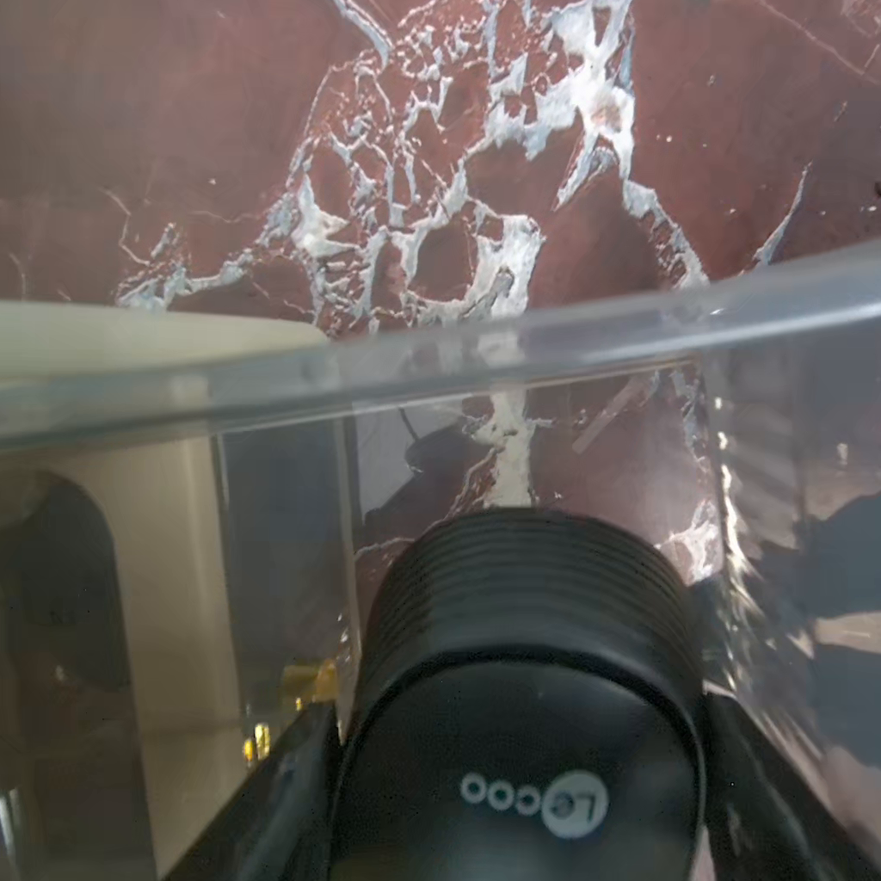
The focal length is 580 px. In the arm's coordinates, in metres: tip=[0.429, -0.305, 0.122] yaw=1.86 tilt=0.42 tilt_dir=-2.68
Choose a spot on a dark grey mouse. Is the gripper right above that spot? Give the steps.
Dark grey mouse: at (528, 686)
Going straight down, the gripper lands at: (515, 721)
Error right in the image ~ 0.004 m
Error up in the image ~ 0.017 m
Image right, in the arm's axes = (cos(yaw), sin(yaw)) = (cos(1.86), sin(1.86)) = (-0.285, 0.958)
Image up, in the arm's axes = (-sin(yaw), cos(yaw)) = (-0.958, -0.285)
Move = error right * image right + error up * image up = 0.004 * (-0.285, 0.958) + 0.017 * (-0.958, -0.285) = (-0.017, -0.001) m
New position = tip + move = (0.429, -0.305) + (-0.017, -0.001) = (0.412, -0.306) m
Length of the move = sqrt((-0.017)**2 + (-0.001)**2) = 0.017 m
Lined up (within 0.02 m)? 0.017 < 0.02, so yes
